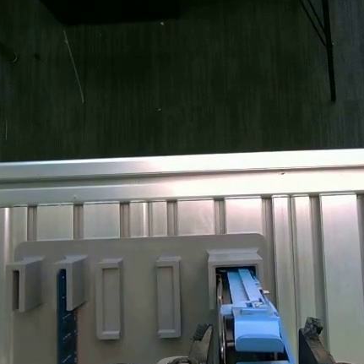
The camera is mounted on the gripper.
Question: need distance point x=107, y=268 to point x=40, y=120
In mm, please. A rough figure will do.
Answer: 971

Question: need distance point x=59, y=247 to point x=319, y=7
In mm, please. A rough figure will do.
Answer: 1079

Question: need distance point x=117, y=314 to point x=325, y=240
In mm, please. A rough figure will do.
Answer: 176

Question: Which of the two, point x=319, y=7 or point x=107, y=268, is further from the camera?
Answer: point x=319, y=7

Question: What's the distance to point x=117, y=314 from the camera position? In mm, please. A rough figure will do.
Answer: 261

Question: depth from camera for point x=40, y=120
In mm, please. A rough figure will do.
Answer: 1110

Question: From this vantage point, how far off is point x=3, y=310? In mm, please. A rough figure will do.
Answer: 282

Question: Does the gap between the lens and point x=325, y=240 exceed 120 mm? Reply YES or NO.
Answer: YES

